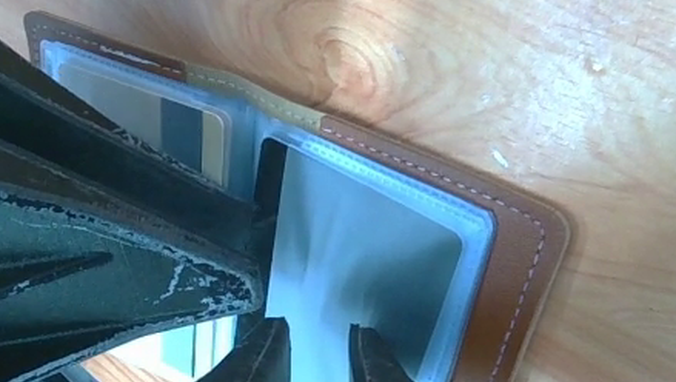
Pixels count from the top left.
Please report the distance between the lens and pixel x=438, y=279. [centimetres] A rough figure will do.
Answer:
About 14 centimetres
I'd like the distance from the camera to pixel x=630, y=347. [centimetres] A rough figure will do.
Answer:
About 12 centimetres
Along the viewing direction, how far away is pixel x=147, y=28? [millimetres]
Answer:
About 184 millimetres
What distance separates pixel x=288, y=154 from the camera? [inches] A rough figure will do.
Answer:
About 6 inches
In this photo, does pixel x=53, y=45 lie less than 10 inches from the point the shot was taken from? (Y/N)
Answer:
Y
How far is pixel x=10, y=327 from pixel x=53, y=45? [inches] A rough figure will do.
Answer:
About 4 inches
